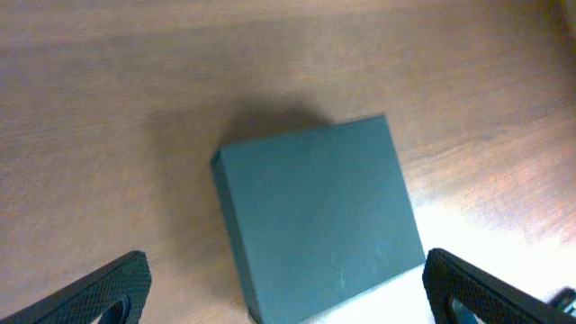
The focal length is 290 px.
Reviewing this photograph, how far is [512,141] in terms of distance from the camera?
1.842ft

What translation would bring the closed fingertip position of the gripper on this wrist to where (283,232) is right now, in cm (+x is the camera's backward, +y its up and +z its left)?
(-18.4, -3.3, 0.4)

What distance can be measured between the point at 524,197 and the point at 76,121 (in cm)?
72.1

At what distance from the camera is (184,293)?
1.043 ft

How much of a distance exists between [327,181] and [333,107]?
15.7 cm

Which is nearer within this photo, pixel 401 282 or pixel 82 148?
pixel 82 148

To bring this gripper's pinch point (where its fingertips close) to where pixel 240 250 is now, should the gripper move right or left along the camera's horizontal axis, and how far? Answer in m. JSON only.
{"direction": "left", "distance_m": 0.045}

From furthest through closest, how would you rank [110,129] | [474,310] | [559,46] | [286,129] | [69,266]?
[559,46]
[286,129]
[110,129]
[69,266]
[474,310]

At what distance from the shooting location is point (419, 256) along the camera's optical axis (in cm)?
33.4

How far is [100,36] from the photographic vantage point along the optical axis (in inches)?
12.92

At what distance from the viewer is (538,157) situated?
58.3 cm

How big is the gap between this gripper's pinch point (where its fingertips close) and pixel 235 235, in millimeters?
212

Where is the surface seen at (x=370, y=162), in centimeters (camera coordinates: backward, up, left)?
(-33.0, 0.0, -9.2)

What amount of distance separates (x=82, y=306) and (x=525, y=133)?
0.738 m

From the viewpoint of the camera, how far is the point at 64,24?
0.317m

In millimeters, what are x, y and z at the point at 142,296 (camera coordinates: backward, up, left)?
(-92, -42, 46)

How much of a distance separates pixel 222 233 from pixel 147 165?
11.5cm

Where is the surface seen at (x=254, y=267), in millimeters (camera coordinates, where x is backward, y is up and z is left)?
(-265, -95, 31)

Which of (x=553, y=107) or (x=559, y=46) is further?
(x=559, y=46)

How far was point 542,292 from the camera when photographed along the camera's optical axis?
52.3 cm

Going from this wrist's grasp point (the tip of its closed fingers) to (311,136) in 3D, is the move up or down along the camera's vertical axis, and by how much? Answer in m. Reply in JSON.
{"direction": "up", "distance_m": 0.061}

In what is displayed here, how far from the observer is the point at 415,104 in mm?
483

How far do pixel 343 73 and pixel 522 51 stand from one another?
18.45 inches

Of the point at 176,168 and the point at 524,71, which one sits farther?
the point at 524,71

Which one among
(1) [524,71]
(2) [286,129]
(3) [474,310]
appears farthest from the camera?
(1) [524,71]

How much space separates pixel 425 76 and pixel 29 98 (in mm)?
548

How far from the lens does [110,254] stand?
0.299 metres
